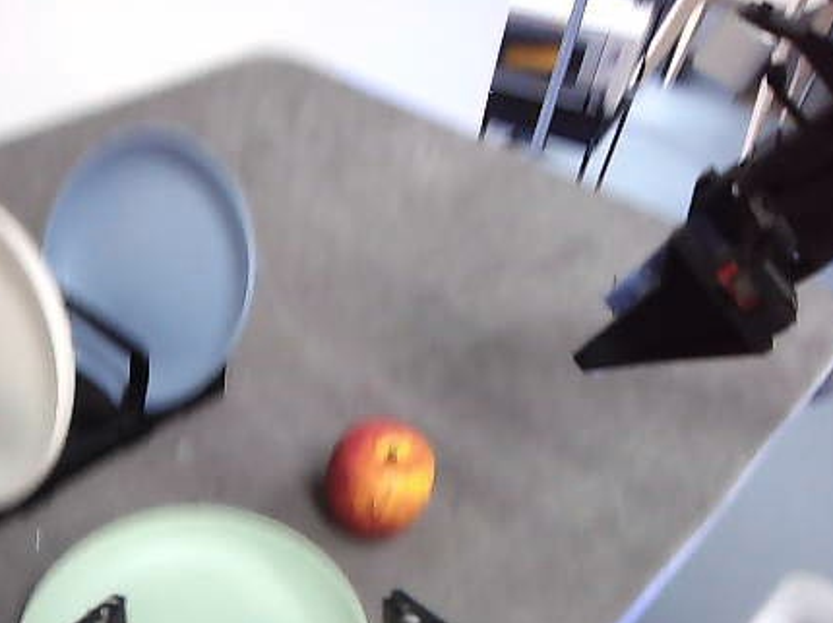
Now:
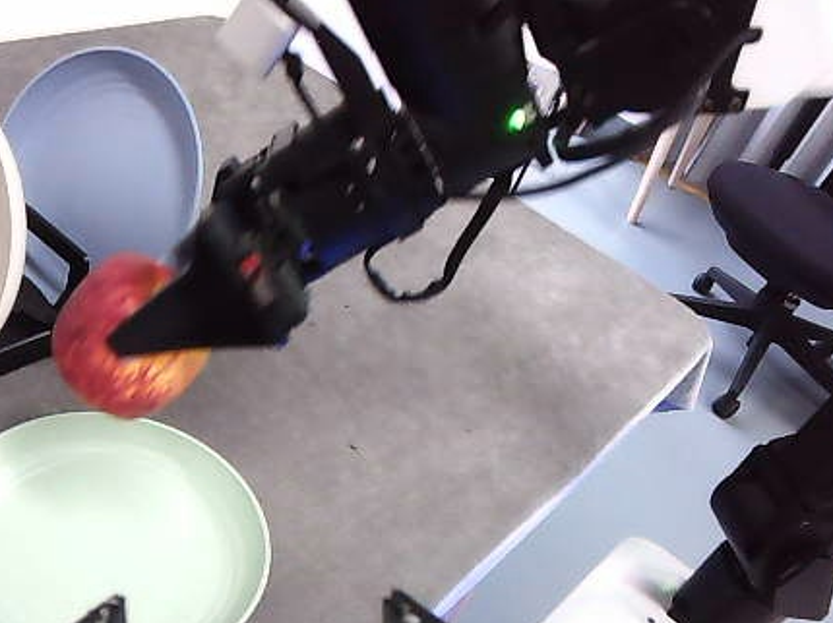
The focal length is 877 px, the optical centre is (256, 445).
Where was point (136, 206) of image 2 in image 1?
[189, 283]
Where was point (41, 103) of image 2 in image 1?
[79, 197]
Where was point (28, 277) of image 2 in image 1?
[88, 375]
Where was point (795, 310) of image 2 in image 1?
out of view
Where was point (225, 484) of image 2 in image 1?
[315, 575]
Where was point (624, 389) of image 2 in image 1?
[762, 395]
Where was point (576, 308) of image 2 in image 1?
hidden
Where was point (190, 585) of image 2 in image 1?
out of view
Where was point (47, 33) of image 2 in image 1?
[95, 102]
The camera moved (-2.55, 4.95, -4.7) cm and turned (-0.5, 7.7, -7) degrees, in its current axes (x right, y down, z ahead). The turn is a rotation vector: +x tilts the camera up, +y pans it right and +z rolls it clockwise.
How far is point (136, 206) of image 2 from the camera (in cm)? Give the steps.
Same point in image 1: (189, 283)
Lens distortion: small
Without the rotation = (189, 283) rotated by (0.5, -7.7, 7) degrees = (90, 258)
Parallax in y = 258 − 206 = 52 px
Pixels from centre = 258 − 445 = -187 px
Depth = (focal length × move down − pixels from centre × move ahead) ÷ parallax = (877 × 4.95 − (-187) × (-4.7)) ÷ 52 = (4341.15 − 878.9) ÷ 52 = 3462.25 ÷ 52 = 66.6 cm
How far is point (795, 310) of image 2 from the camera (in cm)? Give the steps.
Same point in image 1: out of view, so can't triangulate
Depth ≈ 238.4 cm
